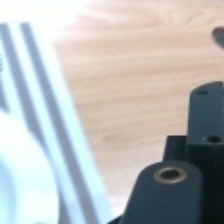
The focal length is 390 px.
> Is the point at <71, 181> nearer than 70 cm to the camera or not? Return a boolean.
true
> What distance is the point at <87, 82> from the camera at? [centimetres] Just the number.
46
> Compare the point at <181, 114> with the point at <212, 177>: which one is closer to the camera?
point at <212, 177>
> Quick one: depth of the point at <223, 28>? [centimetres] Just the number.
57
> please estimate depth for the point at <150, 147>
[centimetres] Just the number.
42
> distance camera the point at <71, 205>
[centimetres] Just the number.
37
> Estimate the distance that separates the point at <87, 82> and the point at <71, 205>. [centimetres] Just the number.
14
